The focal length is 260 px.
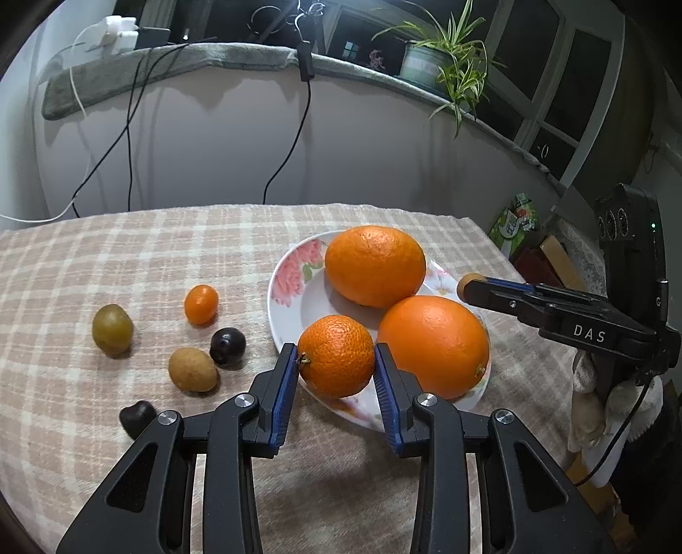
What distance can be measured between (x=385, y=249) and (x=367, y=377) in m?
0.09

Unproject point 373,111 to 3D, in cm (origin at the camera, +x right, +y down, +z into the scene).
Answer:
(6.4, -29.9, 38.3)

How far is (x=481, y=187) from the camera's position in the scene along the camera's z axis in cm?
59.8

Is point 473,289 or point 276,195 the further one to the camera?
point 276,195

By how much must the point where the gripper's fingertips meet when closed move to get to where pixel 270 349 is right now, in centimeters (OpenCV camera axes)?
(-4.5, 1.1, 4.2)

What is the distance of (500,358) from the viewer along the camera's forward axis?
21.7 centimetres

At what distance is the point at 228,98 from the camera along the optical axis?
29.4 cm

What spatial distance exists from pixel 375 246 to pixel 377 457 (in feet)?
0.43

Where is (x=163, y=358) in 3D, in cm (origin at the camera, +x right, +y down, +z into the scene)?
(-11.4, 5.0, 14.1)

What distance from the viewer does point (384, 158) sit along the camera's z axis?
46.7cm

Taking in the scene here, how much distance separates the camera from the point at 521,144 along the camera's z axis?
1.36 meters

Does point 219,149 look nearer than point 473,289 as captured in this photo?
No

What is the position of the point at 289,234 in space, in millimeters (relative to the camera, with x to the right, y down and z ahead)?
(-48, -50, 263)

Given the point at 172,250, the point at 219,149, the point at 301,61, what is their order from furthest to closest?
1. the point at 219,149
2. the point at 301,61
3. the point at 172,250

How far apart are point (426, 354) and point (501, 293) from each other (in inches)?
2.74

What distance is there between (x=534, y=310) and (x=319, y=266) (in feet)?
0.52

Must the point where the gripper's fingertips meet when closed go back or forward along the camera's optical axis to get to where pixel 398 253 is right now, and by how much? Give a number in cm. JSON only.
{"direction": "forward", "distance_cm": 3.2}

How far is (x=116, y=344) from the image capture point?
0.388 ft

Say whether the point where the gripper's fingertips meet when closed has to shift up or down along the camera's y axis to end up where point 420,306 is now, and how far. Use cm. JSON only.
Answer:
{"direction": "up", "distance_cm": 2.1}

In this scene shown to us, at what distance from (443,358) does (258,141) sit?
0.40 m

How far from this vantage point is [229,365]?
0.508 feet

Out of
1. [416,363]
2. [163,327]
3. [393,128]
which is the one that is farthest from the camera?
[393,128]

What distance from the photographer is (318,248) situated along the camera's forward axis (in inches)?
8.42

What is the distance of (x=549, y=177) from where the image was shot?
63.1 cm

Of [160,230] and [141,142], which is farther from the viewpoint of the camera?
[141,142]

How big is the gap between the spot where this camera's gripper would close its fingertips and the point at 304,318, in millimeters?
52

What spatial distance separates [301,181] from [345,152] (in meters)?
0.10
